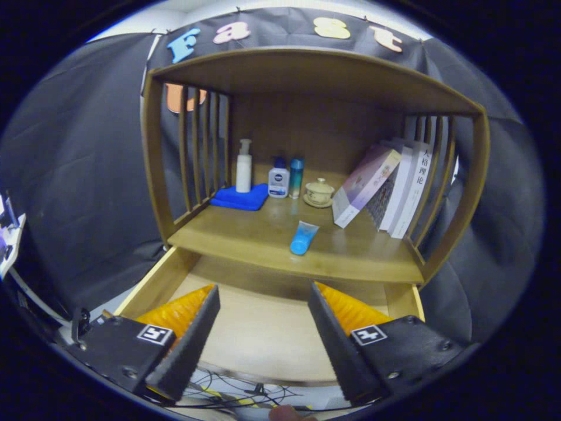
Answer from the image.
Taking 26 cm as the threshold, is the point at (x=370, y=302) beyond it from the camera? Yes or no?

yes

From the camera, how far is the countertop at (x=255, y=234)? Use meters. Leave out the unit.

0.386

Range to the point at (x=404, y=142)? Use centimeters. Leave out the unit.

33.9

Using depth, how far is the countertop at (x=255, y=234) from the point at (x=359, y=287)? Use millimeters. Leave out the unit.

287

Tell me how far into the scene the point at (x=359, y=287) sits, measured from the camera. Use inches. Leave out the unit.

15.2

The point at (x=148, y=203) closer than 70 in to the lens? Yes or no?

yes

